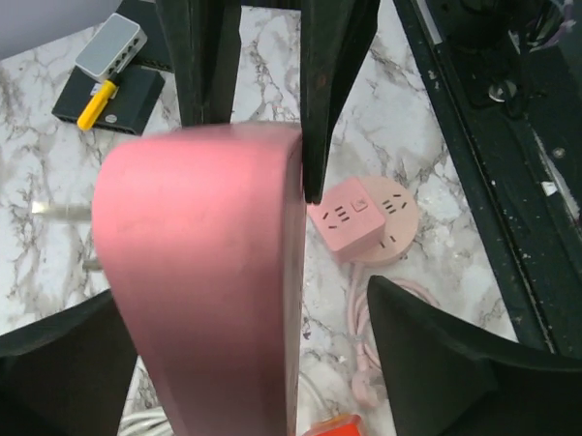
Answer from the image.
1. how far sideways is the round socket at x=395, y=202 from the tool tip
It's 140 mm right.
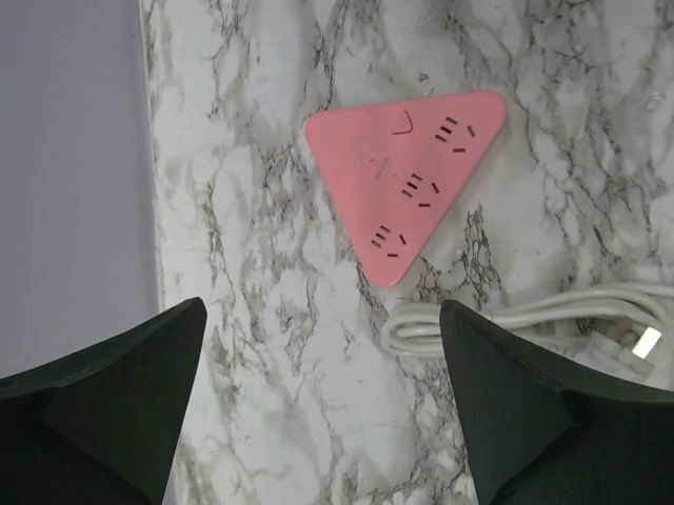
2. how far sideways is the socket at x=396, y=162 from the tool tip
It's 45 mm right.
